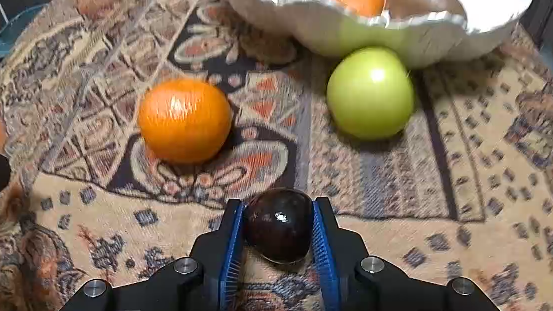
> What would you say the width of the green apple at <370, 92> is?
To fit around the green apple at <370, 92>, the fingers should spread 5 centimeters.
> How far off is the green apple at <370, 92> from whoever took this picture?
From the lens, the green apple at <370, 92> is about 14 centimeters away.
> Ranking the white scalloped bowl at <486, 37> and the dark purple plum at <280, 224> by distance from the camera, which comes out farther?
Comparing the dark purple plum at <280, 224> and the white scalloped bowl at <486, 37>, the more distant object is the white scalloped bowl.
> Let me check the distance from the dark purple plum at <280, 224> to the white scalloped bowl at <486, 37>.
distance from the dark purple plum at <280, 224> to the white scalloped bowl at <486, 37> is roughly 16 centimeters
